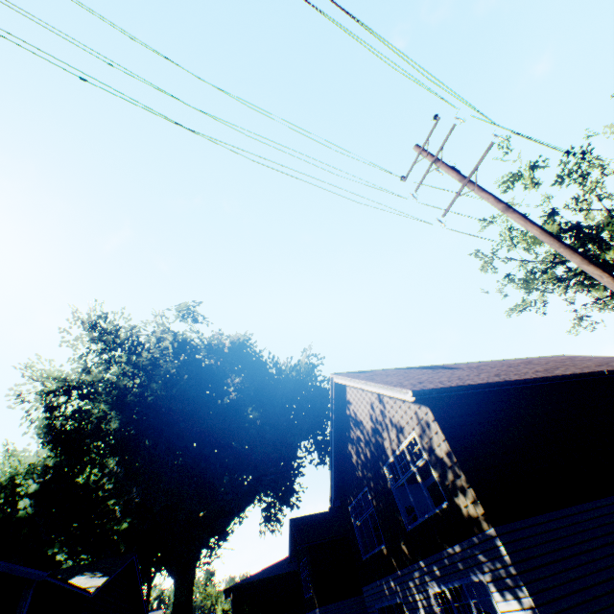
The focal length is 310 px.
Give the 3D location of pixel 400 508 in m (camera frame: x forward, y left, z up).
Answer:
(10.59, -3.23, -6.96)

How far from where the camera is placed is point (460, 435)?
8570mm

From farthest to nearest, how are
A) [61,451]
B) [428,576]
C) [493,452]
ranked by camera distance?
[61,451] → [428,576] → [493,452]

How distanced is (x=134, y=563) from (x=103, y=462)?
811 cm

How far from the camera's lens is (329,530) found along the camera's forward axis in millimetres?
23734

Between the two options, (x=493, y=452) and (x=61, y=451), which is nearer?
(x=493, y=452)

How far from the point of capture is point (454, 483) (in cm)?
808

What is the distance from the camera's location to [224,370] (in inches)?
1257

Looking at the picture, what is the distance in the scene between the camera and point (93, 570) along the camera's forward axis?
1487 centimetres

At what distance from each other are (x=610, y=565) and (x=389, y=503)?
594 cm

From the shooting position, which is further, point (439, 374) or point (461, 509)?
point (439, 374)

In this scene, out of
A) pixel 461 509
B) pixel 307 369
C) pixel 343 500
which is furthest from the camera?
pixel 307 369

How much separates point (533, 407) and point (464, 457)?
3.56 meters

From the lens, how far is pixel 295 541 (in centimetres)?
2586

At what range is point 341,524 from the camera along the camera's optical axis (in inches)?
961

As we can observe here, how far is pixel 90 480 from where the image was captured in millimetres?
26656

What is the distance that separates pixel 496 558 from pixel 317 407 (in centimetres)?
2410

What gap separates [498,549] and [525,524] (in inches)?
37.0

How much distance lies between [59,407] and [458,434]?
2645cm

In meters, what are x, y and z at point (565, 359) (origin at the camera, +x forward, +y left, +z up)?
(16.84, -14.19, -2.87)

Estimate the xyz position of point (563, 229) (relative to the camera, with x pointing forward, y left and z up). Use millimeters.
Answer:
(21078, -17620, 5302)

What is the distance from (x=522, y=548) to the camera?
266 inches

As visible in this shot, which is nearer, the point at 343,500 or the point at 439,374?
the point at 439,374
